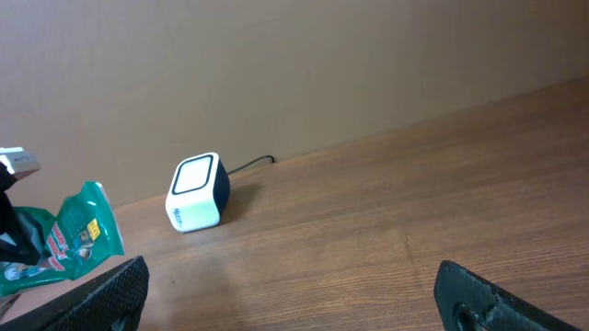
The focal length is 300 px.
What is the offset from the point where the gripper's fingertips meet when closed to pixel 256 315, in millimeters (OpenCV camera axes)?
(-37, 124, 217)

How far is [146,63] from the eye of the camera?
1.866 ft

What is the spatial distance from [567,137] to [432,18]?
0.28m

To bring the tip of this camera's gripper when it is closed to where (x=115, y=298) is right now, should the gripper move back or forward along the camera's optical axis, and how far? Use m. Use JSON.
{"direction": "back", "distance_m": 0.017}

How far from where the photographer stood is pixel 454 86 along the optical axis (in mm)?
566

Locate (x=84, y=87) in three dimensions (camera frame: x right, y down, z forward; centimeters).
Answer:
(-41.8, -15.4, 59.5)

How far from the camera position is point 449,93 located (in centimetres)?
57.3

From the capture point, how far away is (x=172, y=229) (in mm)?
536

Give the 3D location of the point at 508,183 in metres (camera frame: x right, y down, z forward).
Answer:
(0.268, 0.024, 0.366)

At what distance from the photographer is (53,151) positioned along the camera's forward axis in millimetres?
665

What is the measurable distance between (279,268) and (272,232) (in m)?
0.08

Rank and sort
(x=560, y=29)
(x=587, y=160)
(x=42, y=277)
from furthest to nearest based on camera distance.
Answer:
1. (x=560, y=29)
2. (x=587, y=160)
3. (x=42, y=277)

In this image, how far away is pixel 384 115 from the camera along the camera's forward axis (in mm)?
598

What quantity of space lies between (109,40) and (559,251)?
71.8 centimetres

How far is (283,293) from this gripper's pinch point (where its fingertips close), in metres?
0.26

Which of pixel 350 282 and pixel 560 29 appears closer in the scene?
pixel 350 282

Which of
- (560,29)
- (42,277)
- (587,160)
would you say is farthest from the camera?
(560,29)

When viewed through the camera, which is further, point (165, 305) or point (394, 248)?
point (165, 305)

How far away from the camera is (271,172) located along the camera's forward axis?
61.8 cm

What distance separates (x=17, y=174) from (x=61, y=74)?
1.209 ft

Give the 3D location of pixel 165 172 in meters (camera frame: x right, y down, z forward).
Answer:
(-0.289, 0.018, 0.679)

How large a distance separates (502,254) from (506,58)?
0.42 metres

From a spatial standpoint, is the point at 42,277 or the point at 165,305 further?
the point at 165,305

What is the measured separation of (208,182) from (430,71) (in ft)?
1.48

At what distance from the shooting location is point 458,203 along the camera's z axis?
0.36 meters

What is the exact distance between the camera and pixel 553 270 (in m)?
0.25

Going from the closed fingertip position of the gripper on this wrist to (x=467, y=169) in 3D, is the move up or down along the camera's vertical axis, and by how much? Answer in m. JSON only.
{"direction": "up", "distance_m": 0.027}
